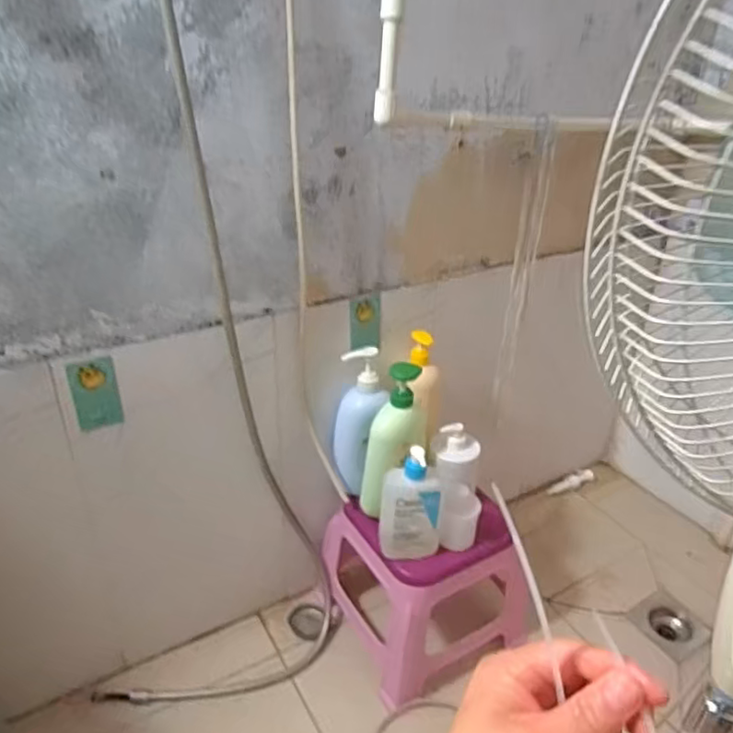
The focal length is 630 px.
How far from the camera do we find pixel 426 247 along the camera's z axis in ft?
3.476

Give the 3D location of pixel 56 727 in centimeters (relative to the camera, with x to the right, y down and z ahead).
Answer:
(-49.5, 57.7, 99.9)

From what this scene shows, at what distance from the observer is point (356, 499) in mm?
1081

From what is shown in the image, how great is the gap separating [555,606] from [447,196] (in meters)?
0.871

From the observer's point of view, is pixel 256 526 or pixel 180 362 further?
pixel 256 526

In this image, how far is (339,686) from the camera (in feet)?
3.810

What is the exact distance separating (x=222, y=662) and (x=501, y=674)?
96.6cm

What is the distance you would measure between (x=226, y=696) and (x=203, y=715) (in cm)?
4.7

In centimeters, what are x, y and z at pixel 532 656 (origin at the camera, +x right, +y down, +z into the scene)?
(8.2, 14.3, 30.9)

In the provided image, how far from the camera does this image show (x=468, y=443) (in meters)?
1.072

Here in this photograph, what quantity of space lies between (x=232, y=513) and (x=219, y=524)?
0.029 meters

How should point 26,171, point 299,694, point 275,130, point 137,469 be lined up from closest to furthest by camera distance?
point 26,171, point 275,130, point 137,469, point 299,694

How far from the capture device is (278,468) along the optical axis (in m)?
1.072

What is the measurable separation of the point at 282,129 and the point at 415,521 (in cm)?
59.8

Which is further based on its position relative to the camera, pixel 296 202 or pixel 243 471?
pixel 243 471

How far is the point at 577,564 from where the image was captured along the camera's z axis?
4.551ft

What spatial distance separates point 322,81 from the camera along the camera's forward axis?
0.836 metres

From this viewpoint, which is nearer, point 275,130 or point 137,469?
point 275,130

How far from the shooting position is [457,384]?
121.4cm

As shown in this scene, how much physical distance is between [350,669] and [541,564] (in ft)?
1.580

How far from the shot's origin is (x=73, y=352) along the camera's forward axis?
2.676 feet

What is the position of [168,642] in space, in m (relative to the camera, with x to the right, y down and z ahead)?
(-0.357, 0.499, 1.131)

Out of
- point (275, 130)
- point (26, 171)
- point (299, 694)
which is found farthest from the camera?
point (299, 694)
